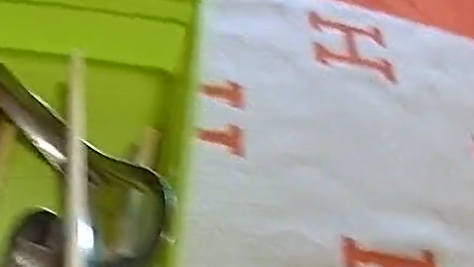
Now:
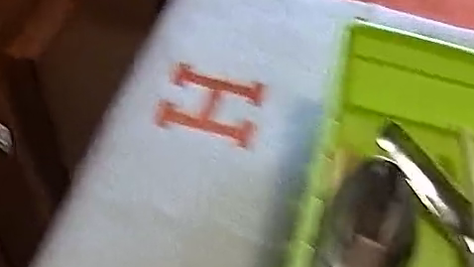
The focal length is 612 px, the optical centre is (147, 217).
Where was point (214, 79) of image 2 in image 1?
out of view
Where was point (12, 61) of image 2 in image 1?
out of view
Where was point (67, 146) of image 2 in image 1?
out of view
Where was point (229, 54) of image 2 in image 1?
out of view
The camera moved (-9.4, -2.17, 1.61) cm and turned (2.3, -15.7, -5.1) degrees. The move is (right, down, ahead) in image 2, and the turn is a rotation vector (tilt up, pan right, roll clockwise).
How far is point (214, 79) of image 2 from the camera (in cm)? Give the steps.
In image 1: out of view, so can't triangulate
Depth by eye ≈ 29.6 cm
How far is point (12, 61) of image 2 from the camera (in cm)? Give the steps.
In image 1: out of view, so can't triangulate
Depth by eye ≈ 37.8 cm
